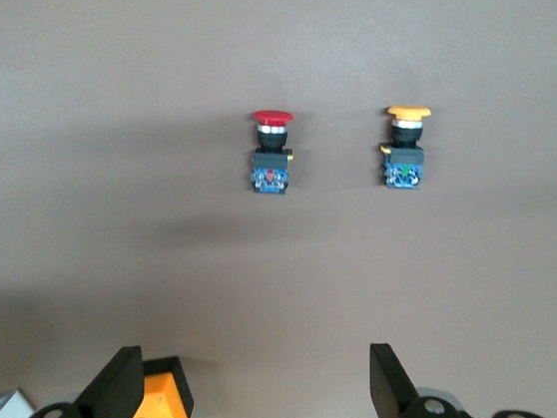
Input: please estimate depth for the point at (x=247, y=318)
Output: 450 millimetres
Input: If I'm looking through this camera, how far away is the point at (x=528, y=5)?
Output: 351 millimetres
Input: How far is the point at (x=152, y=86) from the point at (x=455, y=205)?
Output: 334 millimetres
